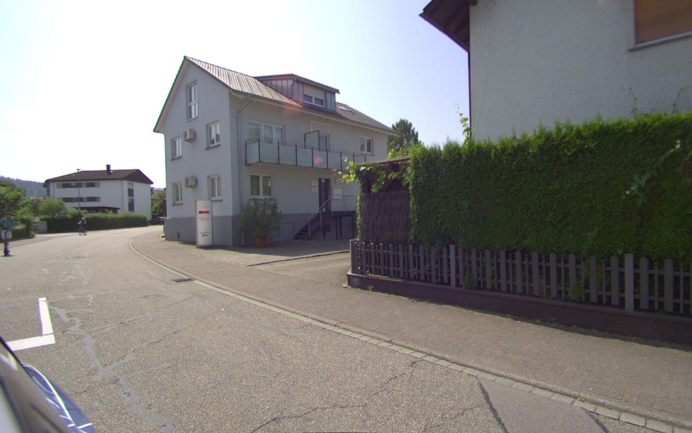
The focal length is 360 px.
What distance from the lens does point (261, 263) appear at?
11.8m

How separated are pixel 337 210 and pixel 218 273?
13.3 m

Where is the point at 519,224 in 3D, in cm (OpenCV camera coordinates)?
(255, 13, 513)

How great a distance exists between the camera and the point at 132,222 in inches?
2303

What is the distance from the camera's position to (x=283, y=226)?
19851mm

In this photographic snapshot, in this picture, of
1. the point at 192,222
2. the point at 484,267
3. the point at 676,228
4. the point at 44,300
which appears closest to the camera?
the point at 676,228

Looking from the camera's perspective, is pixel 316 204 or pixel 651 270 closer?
pixel 651 270

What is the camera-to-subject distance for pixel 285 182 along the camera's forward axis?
20040 mm

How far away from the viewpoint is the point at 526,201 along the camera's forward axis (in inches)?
197

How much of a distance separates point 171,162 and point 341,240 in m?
11.8

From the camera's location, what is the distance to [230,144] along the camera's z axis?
1767 cm

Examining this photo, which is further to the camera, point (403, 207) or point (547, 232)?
point (403, 207)

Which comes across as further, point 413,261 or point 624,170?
point 413,261

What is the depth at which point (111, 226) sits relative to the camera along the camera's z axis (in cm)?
5068

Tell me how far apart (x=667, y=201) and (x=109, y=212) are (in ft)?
236

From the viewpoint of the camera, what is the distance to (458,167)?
223 inches

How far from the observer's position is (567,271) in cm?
479

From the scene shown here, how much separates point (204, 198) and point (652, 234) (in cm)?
1905

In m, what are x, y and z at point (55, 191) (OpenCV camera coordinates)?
(-57.24, -4.69, 72.24)

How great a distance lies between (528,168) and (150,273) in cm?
1037

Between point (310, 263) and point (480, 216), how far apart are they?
734 centimetres

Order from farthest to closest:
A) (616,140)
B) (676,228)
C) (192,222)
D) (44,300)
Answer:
1. (192,222)
2. (44,300)
3. (616,140)
4. (676,228)

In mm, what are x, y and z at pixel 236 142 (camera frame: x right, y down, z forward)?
(-5157, -3525, 17890)
